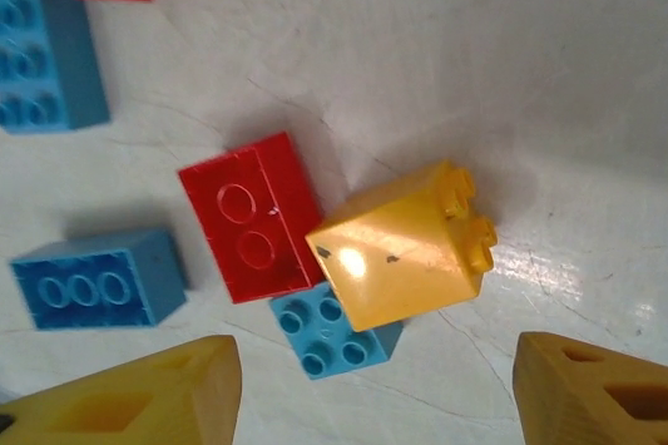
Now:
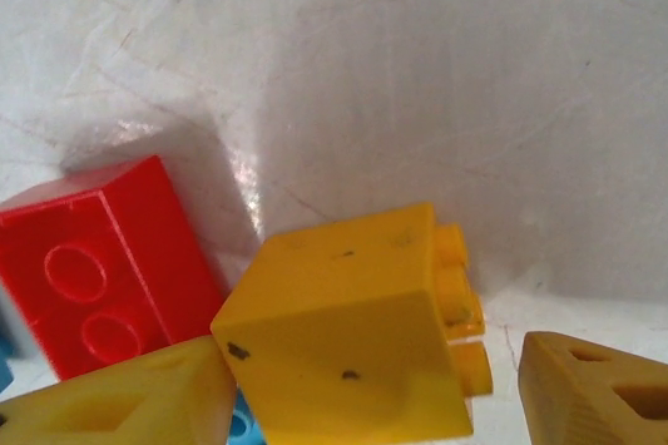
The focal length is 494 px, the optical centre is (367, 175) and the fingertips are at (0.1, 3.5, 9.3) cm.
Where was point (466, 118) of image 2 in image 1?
[484, 93]
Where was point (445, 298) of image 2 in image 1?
[445, 203]
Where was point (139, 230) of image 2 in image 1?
[276, 175]
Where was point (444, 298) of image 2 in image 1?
[444, 202]
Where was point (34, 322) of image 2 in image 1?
[210, 238]
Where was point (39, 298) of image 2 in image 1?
[214, 222]
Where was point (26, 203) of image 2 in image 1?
[211, 158]
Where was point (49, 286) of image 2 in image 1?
[221, 213]
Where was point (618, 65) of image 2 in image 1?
[584, 47]
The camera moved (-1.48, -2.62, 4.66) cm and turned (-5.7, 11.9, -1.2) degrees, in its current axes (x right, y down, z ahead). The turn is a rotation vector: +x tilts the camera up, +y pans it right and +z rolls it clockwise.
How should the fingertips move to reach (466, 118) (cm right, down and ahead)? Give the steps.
In image 1: (484, 93)
Lens distortion: small
Without the rotation = (484, 93) rotated by (5.7, -11.9, 1.2) degrees = (383, 46)
Disparity in x = 383 - 466 = -83 px
Pixels from centre = 383 - 367 = 16 px
Depth = (focal length × move right - pixels from centre × move ahead) / disparity = (494 × (-1.48) - 16 × 4.66) / (-83) = (-731.12 - 74.56) / (-83) = -805.68 / (-83) = 9.7 cm
Right of the camera = (x - centre x) × depth / focal length = (466 - 367) × 9.7 / 494 = 1.9 cm
Down from the camera = (y - centre y) × depth / focal length = (118 - 175) × 9.7 / 494 = -1.1 cm
Offset = (right, down, depth) - fingertips = (1.9, -1.1, 9.7) - (0.1, 3.5, 9.3) = (1.8, -4.6, 0.4) cm
Between the fingers? no
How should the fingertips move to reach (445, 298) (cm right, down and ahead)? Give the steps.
In image 1: (445, 203)
Lens distortion: small
Without the rotation = (445, 203) rotated by (5.7, -11.9, 1.2) degrees = (342, 154)
Disparity in y = 154 - 298 = -144 px
Pixels from centre = 154 - 175 = -21 px
Depth = (focal length × move down - pixels from centre × move ahead) / disparity = (494 × (-2.62) - (-21) × 4.66) / (-144) = (-1294.28 - (-97.86)) / (-144) = -1196.42 / (-144) = 8.3 cm
Right of the camera = (x - centre x) × depth / focal length = (445 - 367) × 8.3 / 494 = 1.3 cm
Down from the camera = (y - centre y) × depth / focal length = (298 - 175) × 8.3 / 494 = 2.1 cm
Offset = (right, down, depth) - fingertips = (1.3, 2.1, 8.3) - (0.1, 3.5, 9.3) = (1.2, -1.4, -1.0) cm
Between the fingers? maybe
